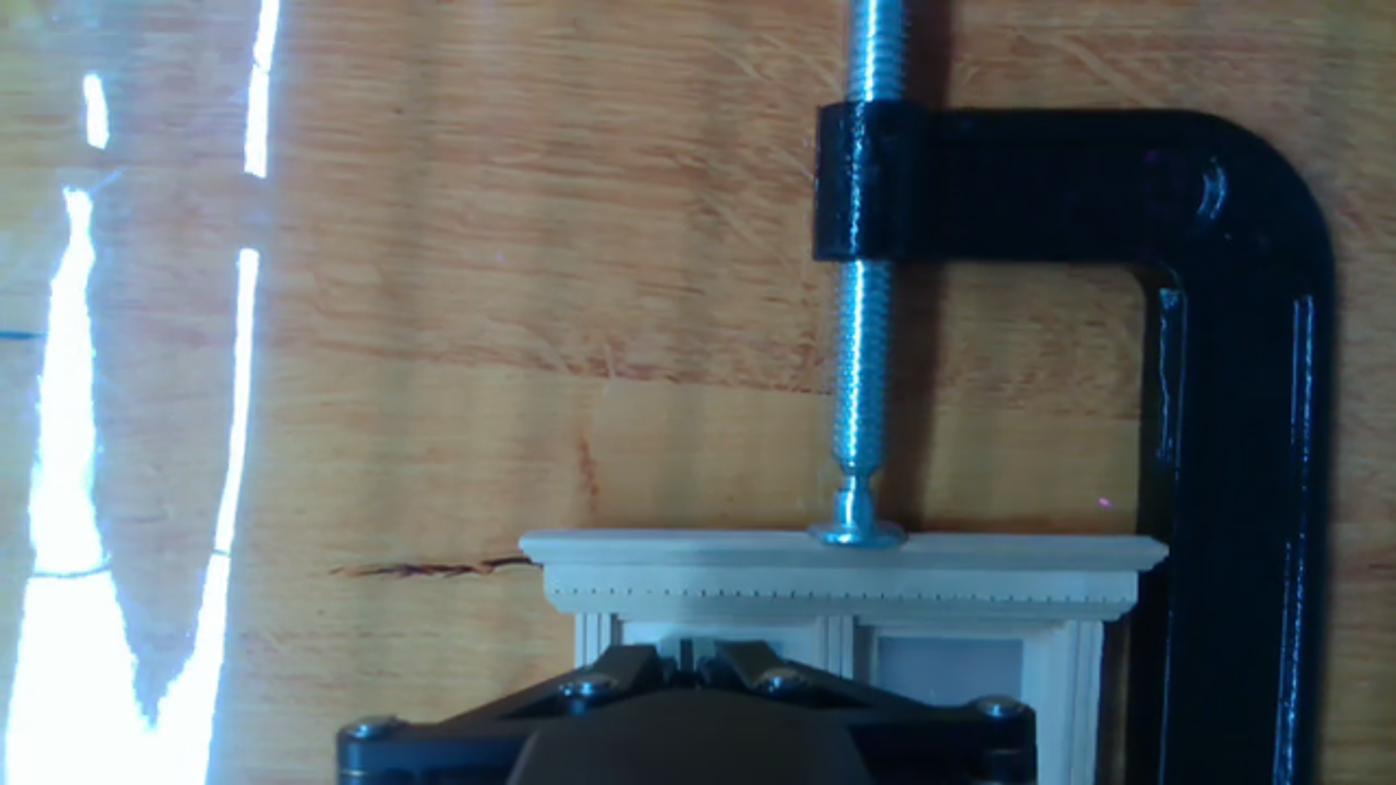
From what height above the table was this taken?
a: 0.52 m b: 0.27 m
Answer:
b
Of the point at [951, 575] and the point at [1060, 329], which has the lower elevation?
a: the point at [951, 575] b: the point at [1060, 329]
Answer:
b
